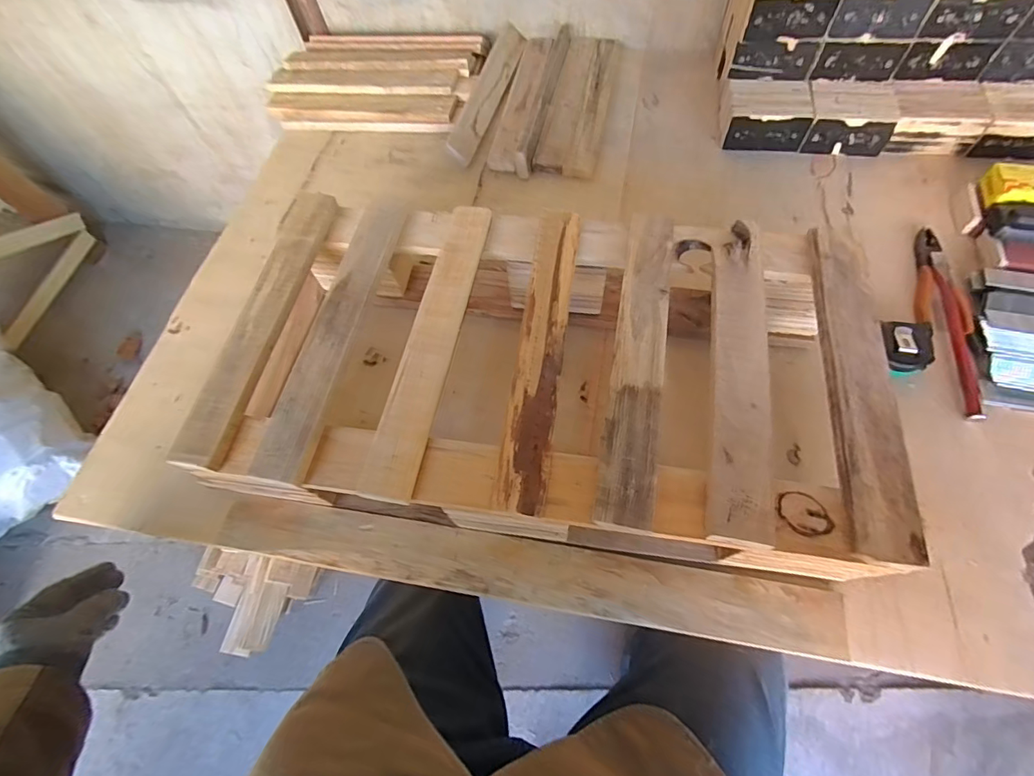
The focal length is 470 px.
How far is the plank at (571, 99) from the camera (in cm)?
83.2
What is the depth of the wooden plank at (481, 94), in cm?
85.6
